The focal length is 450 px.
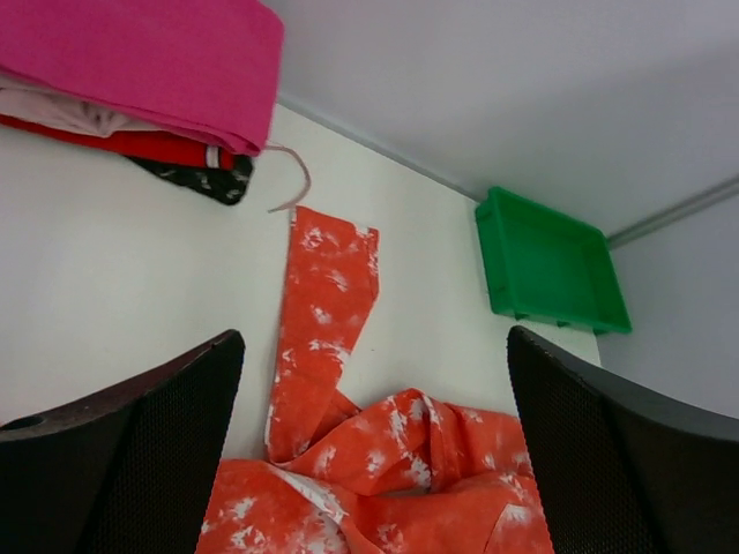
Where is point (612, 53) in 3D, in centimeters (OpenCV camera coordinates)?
(33.8, -32.2, 63.9)

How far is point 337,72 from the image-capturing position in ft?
2.24

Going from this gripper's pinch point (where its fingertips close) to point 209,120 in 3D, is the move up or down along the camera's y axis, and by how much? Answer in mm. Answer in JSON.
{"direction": "up", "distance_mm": 179}

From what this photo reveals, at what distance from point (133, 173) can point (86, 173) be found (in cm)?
4.8

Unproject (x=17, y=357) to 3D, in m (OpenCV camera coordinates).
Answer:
(-0.319, 0.070, 0.399)

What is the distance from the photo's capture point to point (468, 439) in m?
0.61

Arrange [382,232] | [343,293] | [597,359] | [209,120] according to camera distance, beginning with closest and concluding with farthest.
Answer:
1. [209,120]
2. [343,293]
3. [382,232]
4. [597,359]

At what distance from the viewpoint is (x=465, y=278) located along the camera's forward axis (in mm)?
792

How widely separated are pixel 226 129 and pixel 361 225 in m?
0.28

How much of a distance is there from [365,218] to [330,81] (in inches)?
8.63

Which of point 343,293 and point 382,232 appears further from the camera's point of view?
point 382,232

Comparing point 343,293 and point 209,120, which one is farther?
point 343,293

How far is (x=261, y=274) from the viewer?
56.8 cm

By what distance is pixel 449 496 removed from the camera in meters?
0.52

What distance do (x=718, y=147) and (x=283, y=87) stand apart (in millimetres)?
763

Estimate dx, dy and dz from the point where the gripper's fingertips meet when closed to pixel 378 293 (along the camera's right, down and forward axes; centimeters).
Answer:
(0.5, 0.3, 51.2)

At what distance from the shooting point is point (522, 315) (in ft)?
2.70

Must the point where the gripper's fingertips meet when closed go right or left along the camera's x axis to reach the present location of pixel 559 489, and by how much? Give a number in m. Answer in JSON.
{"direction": "right", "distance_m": 0.045}

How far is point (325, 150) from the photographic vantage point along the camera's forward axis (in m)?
0.71

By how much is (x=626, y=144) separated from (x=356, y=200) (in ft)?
1.64

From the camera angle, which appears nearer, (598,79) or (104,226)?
(104,226)

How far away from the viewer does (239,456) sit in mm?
474

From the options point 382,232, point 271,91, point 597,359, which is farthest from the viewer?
point 597,359

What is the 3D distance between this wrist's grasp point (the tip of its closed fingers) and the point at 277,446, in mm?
393

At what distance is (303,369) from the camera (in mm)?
533

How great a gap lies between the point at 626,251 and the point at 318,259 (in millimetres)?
774

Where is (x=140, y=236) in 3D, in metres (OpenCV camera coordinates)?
(-0.262, -0.048, 0.500)
